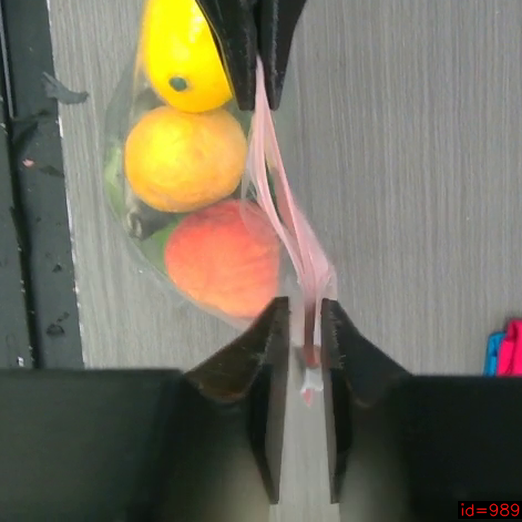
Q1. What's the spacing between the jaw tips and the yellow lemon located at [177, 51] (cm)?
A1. 11.8

